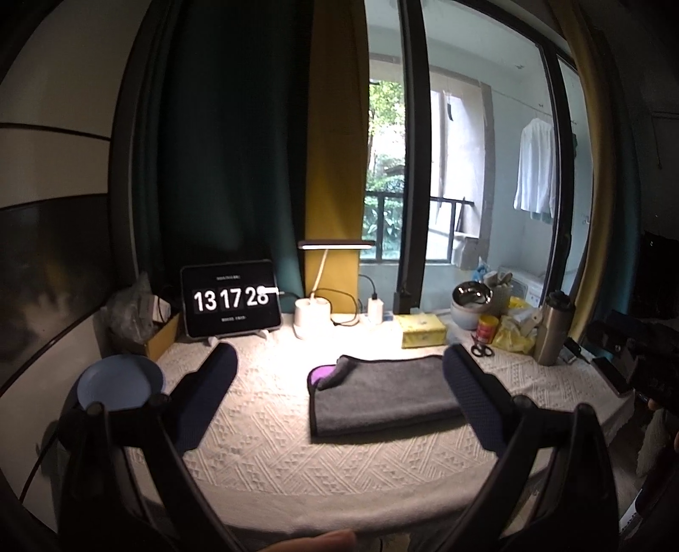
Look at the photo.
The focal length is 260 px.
**Question:** If you measured from the camera, would the grey towel near 382,393 or point 529,240 be closer?
**Answer:** The grey towel near 382,393 is closest.

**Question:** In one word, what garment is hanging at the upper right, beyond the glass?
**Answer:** Shirt

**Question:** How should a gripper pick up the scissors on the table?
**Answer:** Close the blades first and grip them by the handles, keeping the points facing away from people.

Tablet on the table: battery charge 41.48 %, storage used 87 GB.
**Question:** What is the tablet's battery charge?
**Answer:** The tablet's battery charge is 41.48 %.

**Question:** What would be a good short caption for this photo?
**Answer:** Two dark gripper jaws reach toward a folded cloth on a lamp-lit table by the window.

**Question:** For this image, determine the depth of the lamp near 314,316.
**Answer:** The lamp near 314,316 sits about 65.7 cm away.

**Question:** how far away is the white tablecloth near 263,442 from the camera in this shot
**Answer:** I'd estimate 31.9 cm.

